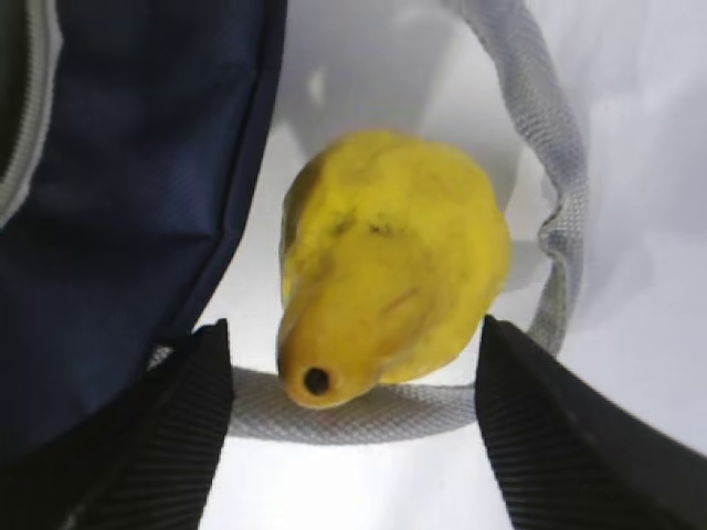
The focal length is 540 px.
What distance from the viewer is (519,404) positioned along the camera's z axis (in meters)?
0.094

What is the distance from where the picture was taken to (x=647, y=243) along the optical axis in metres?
0.182

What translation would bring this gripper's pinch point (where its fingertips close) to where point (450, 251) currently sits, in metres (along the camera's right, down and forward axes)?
(0.024, -0.024, 0.012)

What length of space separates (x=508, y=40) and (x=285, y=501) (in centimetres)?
18.9

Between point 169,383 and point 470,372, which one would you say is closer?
point 169,383

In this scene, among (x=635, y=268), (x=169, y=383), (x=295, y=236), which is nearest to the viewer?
(x=169, y=383)

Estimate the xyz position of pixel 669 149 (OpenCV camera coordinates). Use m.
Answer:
(0.101, -0.031, 0.176)

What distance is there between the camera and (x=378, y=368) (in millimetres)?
114

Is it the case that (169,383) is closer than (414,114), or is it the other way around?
(169,383)

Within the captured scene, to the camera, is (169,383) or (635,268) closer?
(169,383)

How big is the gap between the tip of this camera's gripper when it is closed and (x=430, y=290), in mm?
25

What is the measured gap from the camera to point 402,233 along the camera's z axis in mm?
129

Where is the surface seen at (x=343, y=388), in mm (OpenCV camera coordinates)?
(-3, 29, 112)

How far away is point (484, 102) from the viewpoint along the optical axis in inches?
7.08

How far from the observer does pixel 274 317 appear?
20.4cm

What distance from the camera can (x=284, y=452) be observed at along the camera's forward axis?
0.215 m

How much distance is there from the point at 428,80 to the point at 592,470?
0.141m

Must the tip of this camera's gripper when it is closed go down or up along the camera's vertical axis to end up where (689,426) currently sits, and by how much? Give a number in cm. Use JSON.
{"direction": "down", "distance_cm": 3.8}

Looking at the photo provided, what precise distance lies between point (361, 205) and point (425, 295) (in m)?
0.027

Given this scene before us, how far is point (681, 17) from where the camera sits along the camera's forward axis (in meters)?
0.169

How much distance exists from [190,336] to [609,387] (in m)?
0.151

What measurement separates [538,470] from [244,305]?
138 mm

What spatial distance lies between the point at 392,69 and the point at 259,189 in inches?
2.47

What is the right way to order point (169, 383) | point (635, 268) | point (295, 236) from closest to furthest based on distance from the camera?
point (169, 383), point (295, 236), point (635, 268)

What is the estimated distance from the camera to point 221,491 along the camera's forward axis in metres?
0.221

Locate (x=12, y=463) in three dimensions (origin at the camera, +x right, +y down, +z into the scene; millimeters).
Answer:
(-44, 28, 70)

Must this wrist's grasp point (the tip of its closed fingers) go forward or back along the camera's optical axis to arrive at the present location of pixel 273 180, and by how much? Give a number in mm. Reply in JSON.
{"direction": "forward", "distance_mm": 73}
